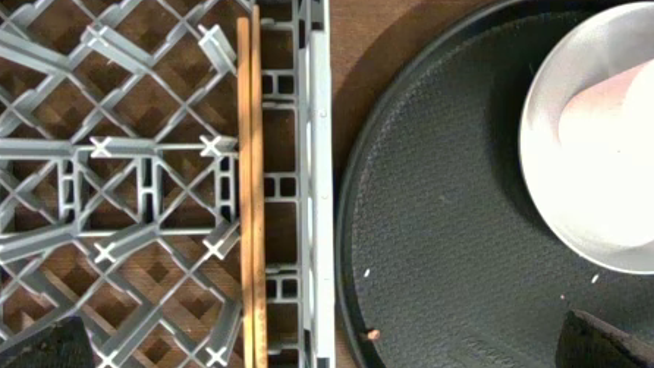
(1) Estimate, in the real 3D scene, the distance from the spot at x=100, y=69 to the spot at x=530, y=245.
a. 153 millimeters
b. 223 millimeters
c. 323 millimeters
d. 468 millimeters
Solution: c
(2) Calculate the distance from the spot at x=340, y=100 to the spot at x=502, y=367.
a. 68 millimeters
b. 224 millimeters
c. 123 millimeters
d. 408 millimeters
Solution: b
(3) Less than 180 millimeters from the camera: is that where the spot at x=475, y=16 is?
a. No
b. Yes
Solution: a
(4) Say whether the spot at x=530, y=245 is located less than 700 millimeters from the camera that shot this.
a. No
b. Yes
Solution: b
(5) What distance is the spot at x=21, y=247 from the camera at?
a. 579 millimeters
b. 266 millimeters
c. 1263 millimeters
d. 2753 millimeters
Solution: b
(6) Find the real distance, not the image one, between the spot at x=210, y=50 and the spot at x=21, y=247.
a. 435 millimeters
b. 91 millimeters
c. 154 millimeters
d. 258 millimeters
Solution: c
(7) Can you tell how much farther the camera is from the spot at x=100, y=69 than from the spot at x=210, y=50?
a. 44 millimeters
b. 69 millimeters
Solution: b
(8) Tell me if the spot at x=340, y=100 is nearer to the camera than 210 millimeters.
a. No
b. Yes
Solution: a
